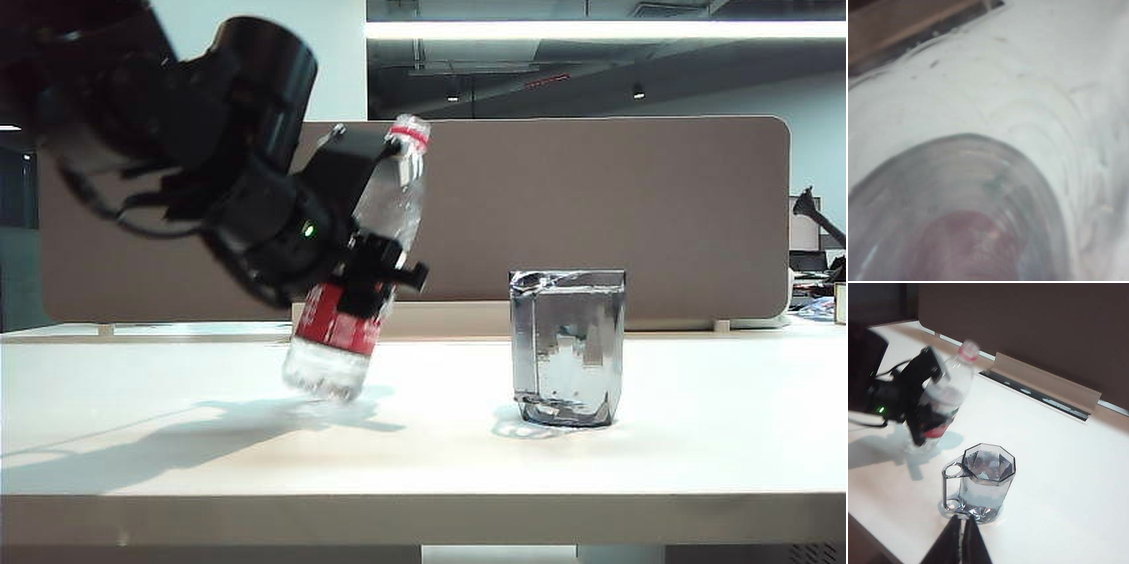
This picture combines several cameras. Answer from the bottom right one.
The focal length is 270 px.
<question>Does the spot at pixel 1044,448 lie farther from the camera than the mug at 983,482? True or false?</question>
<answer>True.</answer>
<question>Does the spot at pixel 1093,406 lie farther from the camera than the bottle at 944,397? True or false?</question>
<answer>True.</answer>
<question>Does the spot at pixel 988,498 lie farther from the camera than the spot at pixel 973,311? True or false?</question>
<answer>False.</answer>
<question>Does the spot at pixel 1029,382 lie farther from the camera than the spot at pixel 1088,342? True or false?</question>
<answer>True.</answer>
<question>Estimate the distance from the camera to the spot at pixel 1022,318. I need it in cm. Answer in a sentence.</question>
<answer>Its depth is about 86.1 centimetres.</answer>
